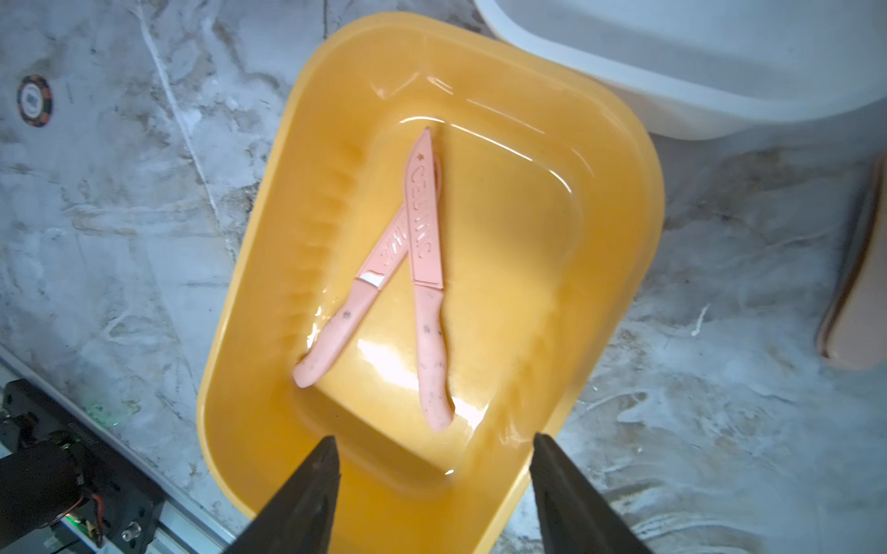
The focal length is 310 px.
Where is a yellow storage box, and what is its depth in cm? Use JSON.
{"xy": [639, 191], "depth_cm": 11.6}
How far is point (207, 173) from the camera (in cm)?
23.8
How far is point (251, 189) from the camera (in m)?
0.230
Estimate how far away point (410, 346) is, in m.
0.204
